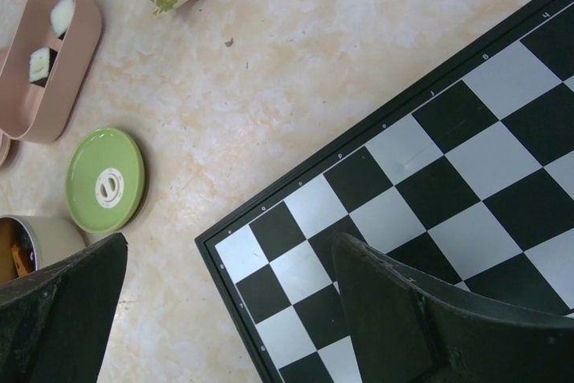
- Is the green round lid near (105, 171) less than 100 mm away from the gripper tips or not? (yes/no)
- No
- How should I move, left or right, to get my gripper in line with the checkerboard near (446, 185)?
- Right
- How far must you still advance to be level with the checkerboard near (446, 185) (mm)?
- About 64 mm
